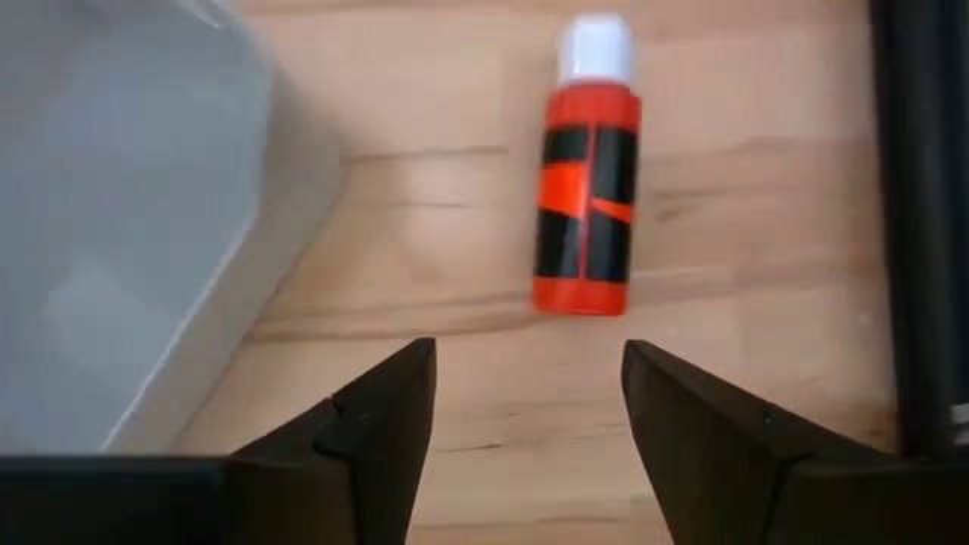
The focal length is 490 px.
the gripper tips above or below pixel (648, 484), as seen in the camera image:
above
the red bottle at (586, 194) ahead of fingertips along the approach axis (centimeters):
6.2
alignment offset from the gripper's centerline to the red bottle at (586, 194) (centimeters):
2.2 to the right and 2.4 up
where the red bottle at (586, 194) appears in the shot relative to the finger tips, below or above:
above
